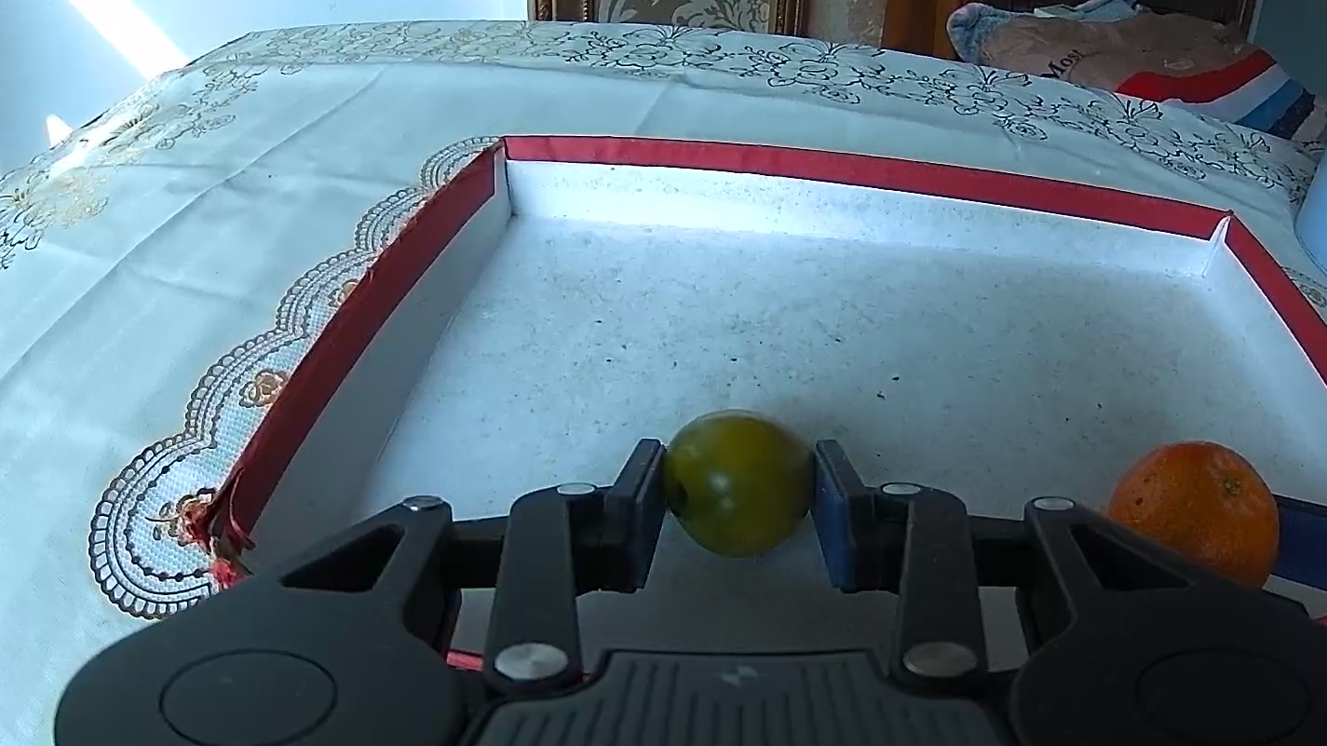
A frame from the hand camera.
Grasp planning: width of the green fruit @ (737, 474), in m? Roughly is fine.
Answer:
About 0.03 meters
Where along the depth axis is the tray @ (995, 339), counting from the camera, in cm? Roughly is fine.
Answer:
About 23 centimeters
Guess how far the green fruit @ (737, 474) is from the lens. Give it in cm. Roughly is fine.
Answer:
About 14 centimeters
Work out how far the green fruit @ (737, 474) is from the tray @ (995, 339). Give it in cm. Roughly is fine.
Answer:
About 13 centimeters
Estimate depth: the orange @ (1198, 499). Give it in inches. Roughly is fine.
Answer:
About 5 inches
